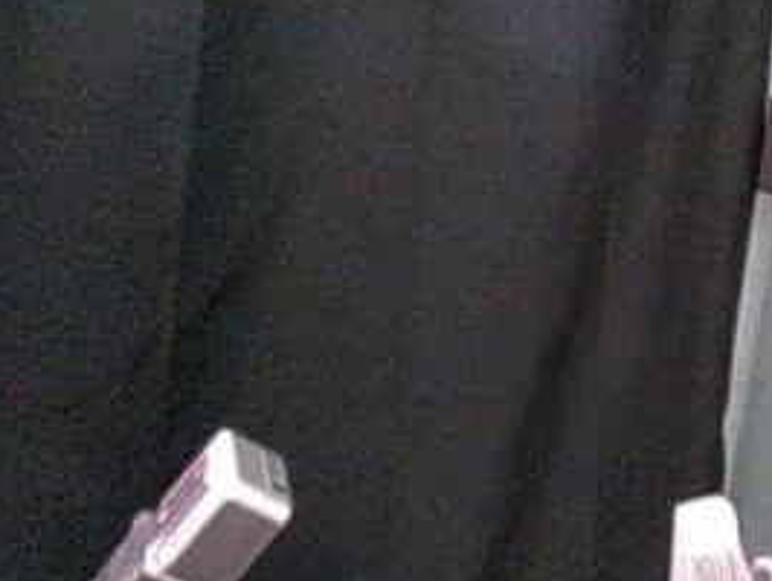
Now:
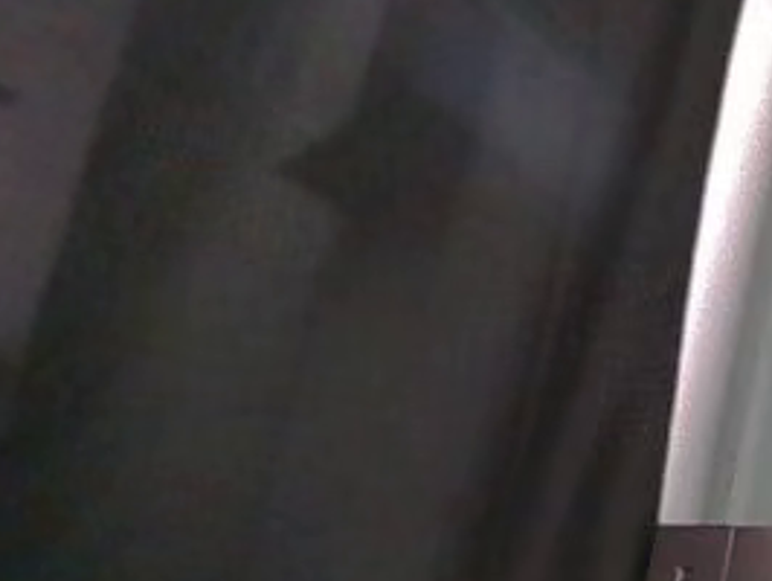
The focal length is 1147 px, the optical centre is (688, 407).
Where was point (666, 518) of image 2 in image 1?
out of view
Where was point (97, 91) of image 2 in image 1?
out of view
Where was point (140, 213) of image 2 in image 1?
out of view
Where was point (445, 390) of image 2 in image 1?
out of view
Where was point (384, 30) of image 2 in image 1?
out of view
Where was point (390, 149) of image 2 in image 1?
out of view
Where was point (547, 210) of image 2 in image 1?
out of view
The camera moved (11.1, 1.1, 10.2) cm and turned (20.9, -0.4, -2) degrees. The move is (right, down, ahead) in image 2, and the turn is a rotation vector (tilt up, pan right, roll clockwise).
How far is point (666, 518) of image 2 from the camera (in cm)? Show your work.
Same point in image 1: out of view, so can't triangulate
Depth by eye ≈ 98.0 cm
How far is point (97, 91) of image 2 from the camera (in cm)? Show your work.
Same point in image 1: out of view, so can't triangulate
Depth by eye ≈ 77.6 cm
